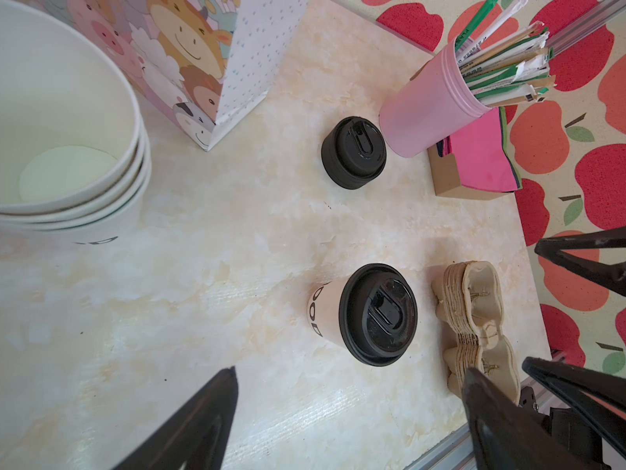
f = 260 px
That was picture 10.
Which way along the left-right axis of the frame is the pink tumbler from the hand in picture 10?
right
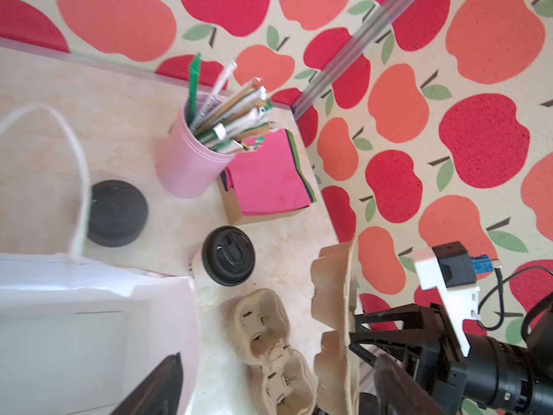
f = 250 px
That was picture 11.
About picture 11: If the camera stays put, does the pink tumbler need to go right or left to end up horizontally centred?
right
